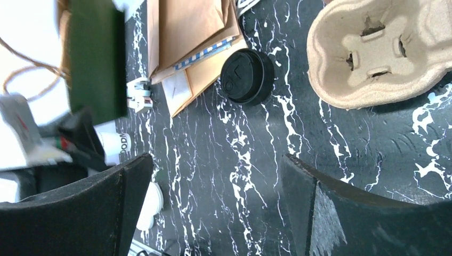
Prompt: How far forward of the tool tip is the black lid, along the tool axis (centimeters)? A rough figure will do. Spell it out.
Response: Twenty centimetres.

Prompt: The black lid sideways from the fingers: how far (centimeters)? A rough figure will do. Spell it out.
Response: Four centimetres to the right.

